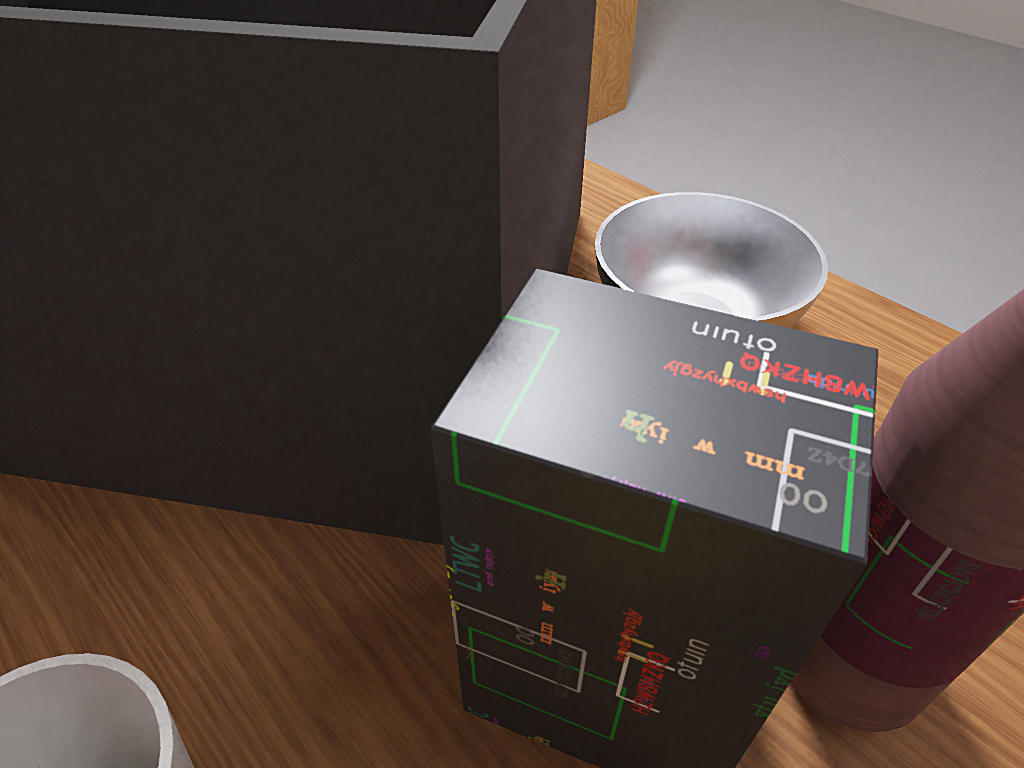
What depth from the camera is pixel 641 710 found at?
0.706ft

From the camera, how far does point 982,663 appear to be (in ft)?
0.95

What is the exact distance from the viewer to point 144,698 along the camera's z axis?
20.1 cm

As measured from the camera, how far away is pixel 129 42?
186mm

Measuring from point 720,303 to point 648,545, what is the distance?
32.1 centimetres

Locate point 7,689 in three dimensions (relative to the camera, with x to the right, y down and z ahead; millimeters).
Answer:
(-141, 85, 199)

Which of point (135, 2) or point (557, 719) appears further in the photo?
point (135, 2)

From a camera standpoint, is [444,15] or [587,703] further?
[444,15]

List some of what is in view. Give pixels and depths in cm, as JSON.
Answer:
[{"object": "bowl", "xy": [713, 255], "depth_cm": 46.3}]

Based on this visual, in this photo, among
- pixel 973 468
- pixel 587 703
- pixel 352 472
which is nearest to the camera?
pixel 973 468

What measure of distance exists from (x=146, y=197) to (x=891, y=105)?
99.78 inches

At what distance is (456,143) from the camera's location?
7.44 inches

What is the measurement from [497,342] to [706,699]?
4.46 inches

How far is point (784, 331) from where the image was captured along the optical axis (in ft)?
0.60

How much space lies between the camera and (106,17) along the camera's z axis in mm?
188

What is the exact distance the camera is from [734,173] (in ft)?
6.30

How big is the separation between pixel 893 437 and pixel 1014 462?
0.108 feet

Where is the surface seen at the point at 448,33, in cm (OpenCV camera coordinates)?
(-4.0, -22.4, 45.4)
